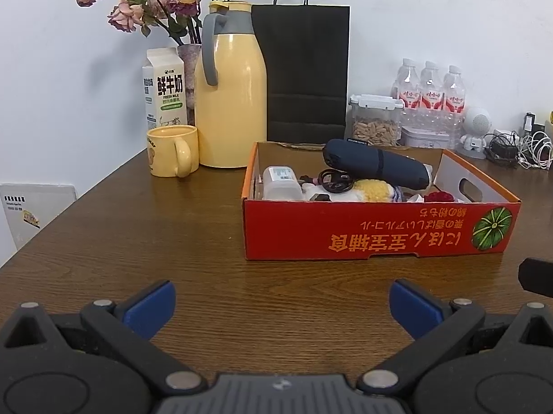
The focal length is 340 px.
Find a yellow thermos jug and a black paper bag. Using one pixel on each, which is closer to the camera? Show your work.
Yellow thermos jug: pixel (231, 117), depth ≈ 58.5 cm
Black paper bag: pixel (301, 39), depth ≈ 65.7 cm
Comparison: 58.5 < 65.7
Closer to the camera: yellow thermos jug
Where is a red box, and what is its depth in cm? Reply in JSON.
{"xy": [281, 231], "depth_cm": 33.5}
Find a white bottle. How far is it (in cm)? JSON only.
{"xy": [454, 86], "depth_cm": 73.9}
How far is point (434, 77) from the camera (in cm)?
74.7
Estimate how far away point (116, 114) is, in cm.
84.5
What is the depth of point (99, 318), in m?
0.080
